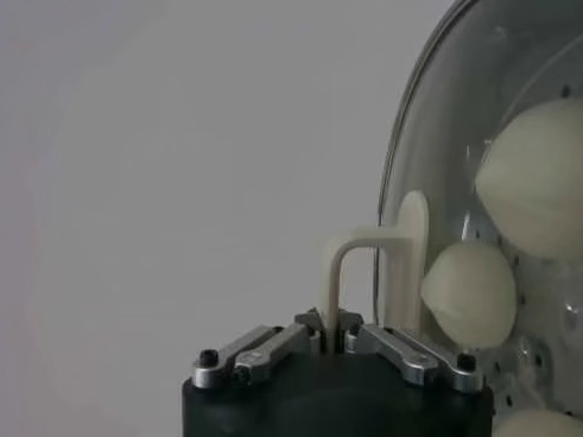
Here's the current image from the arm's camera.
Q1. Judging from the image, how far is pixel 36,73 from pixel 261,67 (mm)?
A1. 276 mm

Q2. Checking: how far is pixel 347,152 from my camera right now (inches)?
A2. 21.0 in

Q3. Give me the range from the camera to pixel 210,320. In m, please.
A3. 0.550 m

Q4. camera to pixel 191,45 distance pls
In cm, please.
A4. 50.3 cm

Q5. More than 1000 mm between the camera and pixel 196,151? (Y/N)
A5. N

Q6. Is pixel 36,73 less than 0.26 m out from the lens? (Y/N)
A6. N

